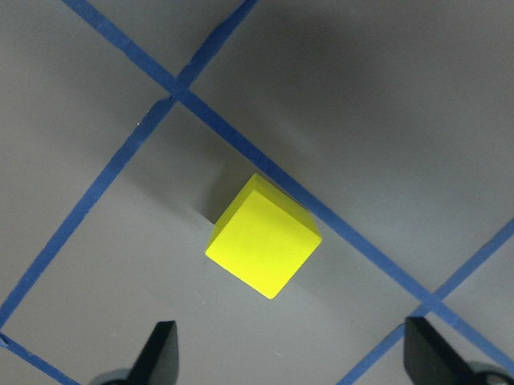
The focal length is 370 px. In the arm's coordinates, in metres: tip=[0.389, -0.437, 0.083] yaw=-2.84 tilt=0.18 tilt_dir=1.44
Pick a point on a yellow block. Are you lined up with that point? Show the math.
Yellow block: at (265, 236)
Spot straight below the gripper: (288, 279)
Error right in the image ≈ -0.012 m
Error up in the image ≈ 0.026 m
Image right, in the arm's axes = (cos(yaw), sin(yaw)) = (cos(-2.84), sin(-2.84)) = (-0.955, -0.297)
Image up, in the arm's axes = (-sin(yaw), cos(yaw)) = (0.297, -0.955)
Move = error right * image right + error up * image up = -0.012 * (-0.955, -0.297) + 0.026 * (0.297, -0.955) = (0.019, -0.021) m
Target = tip + move = (0.389, -0.437) + (0.019, -0.021) = (0.408, -0.458) m
Length of the move = sqrt(0.019^2 + (-0.021)^2) = 0.028 m
Lined up (within 0.02 m)? 0.028 >= 0.02, so no
